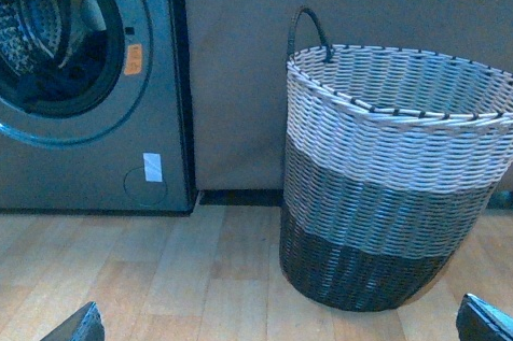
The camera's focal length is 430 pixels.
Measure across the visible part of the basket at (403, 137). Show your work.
True span ≈ 53.5 cm
Opposite edges: (379, 310), (428, 52)
Span in the image = √((428 - 379)² + (310 - 52)²) = 263 px
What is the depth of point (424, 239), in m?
0.726
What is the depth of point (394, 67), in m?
0.895
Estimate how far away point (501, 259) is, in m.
0.956
